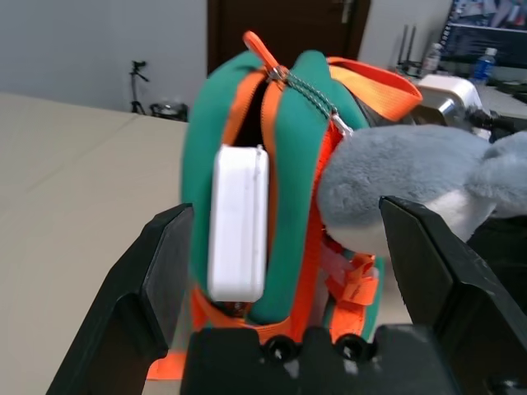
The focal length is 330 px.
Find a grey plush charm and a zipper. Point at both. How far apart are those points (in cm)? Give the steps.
Grey plush charm: at (445, 169), depth ≈ 14.4 cm
Zipper: at (278, 73), depth ≈ 19.7 cm
Difference across the image ≈ 9.5 cm
Depth difference = 19.7 - 14.4 = 5.3 cm
Distance = sqrt(difference across the image^2 + depth difference^2) = sqrt(9.5^2 + 5.3^2) = 10.9 cm
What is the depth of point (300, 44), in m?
2.090
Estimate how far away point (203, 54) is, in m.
2.204
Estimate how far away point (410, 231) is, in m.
0.101
